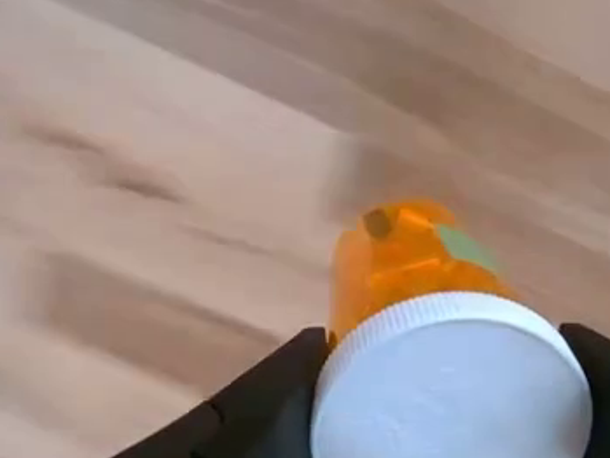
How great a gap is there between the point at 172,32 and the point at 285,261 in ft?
0.296

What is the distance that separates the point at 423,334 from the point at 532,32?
13.9 centimetres

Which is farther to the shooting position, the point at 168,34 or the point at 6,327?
the point at 6,327

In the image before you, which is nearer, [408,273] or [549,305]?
[408,273]

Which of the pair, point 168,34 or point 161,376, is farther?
point 161,376

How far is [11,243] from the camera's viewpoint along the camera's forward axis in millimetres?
253

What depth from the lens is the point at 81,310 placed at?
0.255m

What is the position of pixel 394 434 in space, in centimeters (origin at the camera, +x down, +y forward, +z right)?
(3.0, 8.2, 1.3)

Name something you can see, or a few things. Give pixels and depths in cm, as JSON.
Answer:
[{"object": "medicine bottle", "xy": [430, 331], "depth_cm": 7.7}]

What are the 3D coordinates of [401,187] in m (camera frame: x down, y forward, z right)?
(-0.015, 0.203, 0.035)

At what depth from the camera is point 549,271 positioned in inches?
7.76

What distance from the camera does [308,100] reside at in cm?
20.3

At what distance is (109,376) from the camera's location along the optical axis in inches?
10.32

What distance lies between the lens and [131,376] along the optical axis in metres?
0.259

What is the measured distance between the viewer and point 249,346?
0.240 metres

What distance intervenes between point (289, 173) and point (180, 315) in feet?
0.255

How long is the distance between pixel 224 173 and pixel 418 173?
7.2 cm

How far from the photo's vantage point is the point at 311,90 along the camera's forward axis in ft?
0.662
